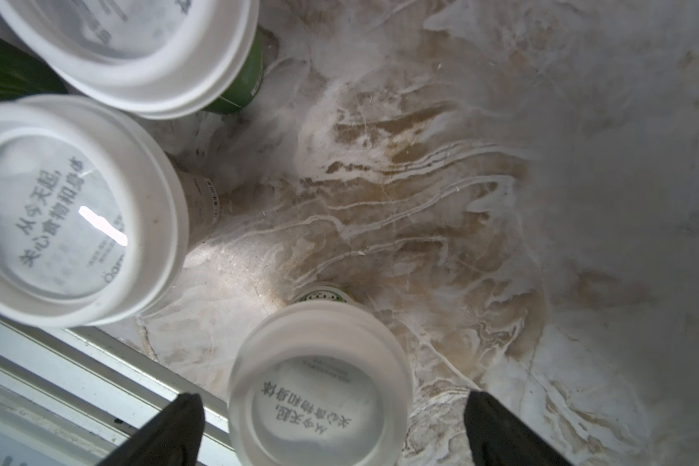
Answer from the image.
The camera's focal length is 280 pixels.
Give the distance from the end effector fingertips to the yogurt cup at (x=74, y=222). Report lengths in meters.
around 0.107 m
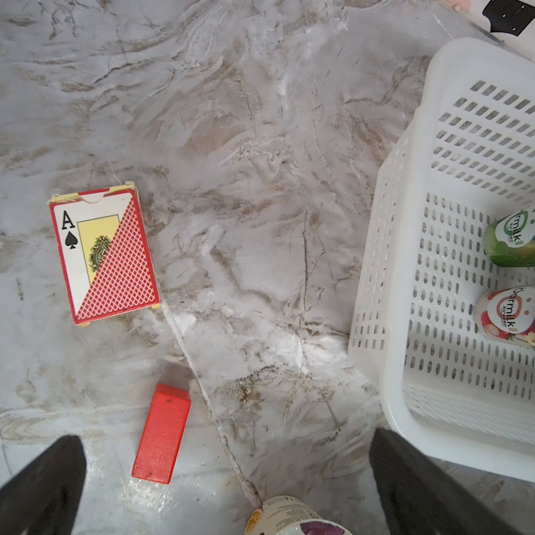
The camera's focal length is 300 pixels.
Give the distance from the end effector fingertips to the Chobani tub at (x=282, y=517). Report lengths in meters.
around 0.173 m
